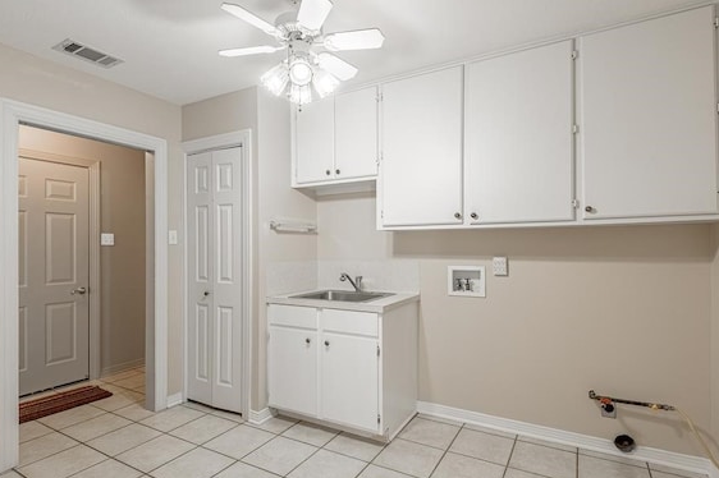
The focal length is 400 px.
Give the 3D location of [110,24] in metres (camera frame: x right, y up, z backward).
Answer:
(-1.35, 1.16, -2.17)

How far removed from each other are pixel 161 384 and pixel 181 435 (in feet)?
1.92

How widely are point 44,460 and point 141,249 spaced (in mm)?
2360

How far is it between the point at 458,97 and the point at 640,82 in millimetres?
982

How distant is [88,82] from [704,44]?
3681mm

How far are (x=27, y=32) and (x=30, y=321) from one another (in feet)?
8.25

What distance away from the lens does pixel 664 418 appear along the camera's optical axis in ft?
7.55

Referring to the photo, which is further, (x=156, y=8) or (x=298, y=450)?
(x=298, y=450)

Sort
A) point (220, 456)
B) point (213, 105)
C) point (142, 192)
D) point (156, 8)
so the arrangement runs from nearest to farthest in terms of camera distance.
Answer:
point (156, 8) < point (220, 456) < point (213, 105) < point (142, 192)

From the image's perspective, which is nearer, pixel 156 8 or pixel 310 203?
pixel 156 8

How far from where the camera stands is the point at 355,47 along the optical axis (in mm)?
1855

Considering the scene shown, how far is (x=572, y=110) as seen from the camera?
2286mm

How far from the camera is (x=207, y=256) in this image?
10.6 feet

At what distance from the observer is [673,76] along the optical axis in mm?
2053

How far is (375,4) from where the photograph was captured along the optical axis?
200 cm

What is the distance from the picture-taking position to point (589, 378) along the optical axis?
250 cm

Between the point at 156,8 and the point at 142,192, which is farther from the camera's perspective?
the point at 142,192

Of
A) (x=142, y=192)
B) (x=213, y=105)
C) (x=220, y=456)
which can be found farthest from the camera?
(x=142, y=192)

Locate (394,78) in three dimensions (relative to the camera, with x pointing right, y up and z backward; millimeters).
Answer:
(249, 1134, -2817)

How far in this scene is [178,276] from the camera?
329 cm

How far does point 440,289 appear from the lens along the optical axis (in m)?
2.99

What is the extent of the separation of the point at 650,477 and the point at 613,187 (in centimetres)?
161

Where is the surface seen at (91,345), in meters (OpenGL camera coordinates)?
(-2.62, -1.05, -3.90)
